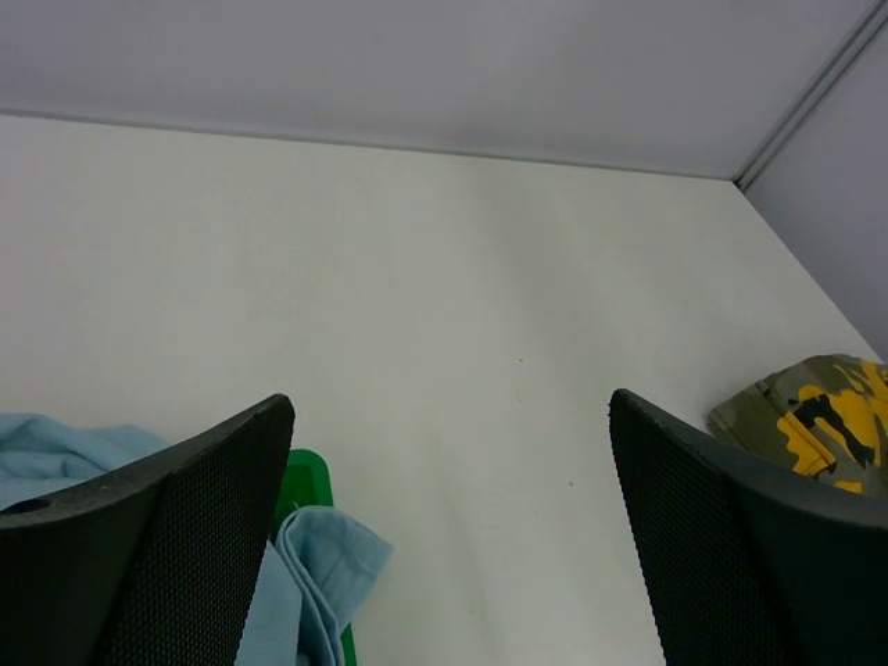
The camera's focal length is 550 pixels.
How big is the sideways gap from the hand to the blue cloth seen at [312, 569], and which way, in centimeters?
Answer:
left: 8.2 centimeters
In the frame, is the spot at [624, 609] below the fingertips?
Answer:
yes
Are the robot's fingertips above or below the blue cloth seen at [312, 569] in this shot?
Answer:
above
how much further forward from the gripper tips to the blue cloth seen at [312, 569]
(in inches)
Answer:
~0.7 inches
